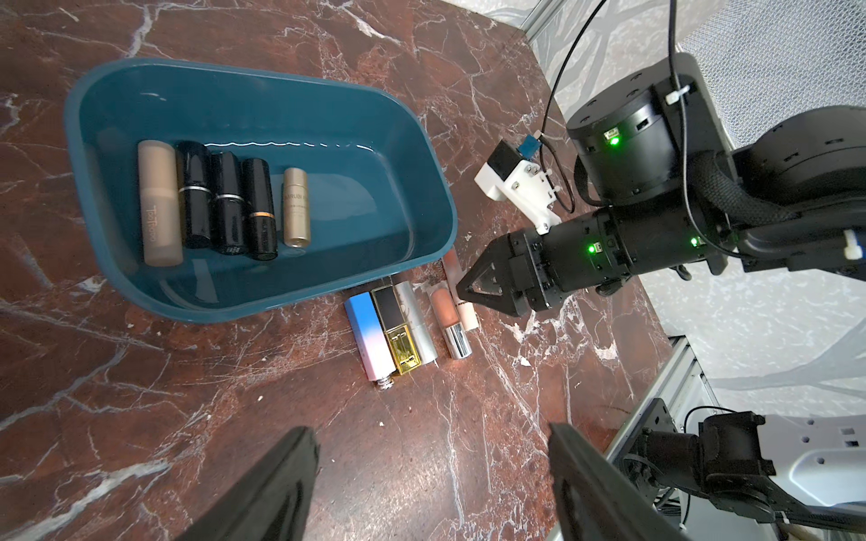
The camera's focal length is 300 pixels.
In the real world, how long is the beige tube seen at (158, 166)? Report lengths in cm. Taking its longest dimension, the beige tube seen at (158, 166) measures about 8.6 cm.
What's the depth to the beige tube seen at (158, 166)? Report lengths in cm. From the lens, the beige tube seen at (158, 166) is about 21.3 cm away.
